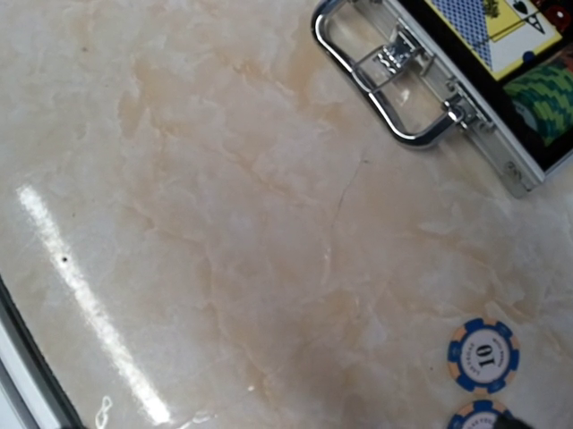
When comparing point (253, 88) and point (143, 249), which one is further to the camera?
point (253, 88)

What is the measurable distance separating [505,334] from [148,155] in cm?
21.4

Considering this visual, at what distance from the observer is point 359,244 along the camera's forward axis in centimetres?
23.4

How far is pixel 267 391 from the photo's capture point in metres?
0.216

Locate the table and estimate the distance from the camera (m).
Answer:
(225,222), 0.235 m

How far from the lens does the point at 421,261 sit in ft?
0.762

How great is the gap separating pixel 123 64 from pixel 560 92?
242mm

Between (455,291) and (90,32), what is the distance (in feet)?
0.857

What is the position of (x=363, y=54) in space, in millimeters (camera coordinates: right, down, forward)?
(48, -95, 259)

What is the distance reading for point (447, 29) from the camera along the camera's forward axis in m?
0.235

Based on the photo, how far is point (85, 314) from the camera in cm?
22.2

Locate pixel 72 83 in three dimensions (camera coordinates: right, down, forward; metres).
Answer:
(-0.124, -0.078, 0.251)

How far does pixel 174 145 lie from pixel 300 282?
0.100 m

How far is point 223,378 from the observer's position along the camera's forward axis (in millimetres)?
217

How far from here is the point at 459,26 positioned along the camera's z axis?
23.7cm

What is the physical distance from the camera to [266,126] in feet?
0.811
